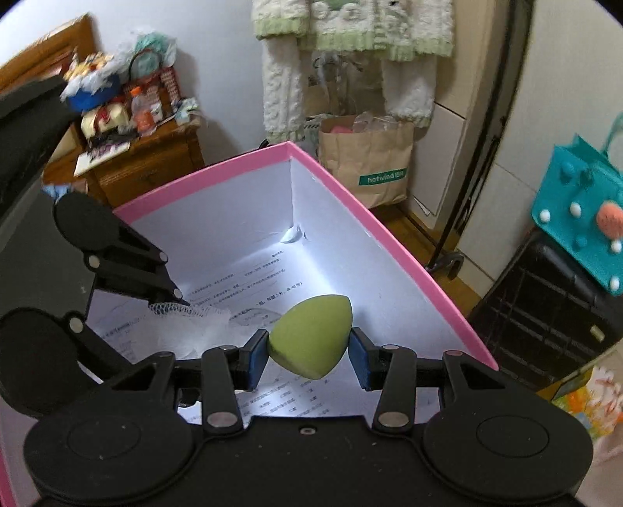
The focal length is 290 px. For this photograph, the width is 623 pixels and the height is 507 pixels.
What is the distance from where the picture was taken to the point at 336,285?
0.242 metres

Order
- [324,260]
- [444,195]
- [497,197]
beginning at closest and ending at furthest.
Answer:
[324,260] < [497,197] < [444,195]

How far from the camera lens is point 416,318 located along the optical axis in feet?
0.499

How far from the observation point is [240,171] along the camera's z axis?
0.666 ft

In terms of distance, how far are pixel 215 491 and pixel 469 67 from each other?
3.372 feet

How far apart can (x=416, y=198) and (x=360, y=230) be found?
43.46 inches

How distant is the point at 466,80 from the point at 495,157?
0.933 feet

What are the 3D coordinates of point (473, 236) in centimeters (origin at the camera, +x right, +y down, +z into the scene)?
(56.4, -11.5, 85.9)

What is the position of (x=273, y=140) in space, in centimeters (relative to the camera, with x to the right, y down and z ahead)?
(-10.0, -38.8, 80.1)

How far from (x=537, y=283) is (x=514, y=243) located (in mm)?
273

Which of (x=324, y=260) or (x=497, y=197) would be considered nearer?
(x=324, y=260)

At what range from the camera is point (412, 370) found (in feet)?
0.269

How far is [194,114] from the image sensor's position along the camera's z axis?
0.835 meters

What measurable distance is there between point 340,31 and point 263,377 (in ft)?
2.382

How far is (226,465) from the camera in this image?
43mm

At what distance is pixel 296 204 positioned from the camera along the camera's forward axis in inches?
9.81

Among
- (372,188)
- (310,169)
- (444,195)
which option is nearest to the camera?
(310,169)

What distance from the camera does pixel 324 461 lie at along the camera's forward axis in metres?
0.045

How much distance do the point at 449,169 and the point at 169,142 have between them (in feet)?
3.229

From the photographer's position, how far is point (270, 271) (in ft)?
0.876

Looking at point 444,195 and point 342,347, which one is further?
point 444,195

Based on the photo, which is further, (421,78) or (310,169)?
(421,78)

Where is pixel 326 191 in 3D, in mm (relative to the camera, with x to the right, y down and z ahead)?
(14, -53, 190)
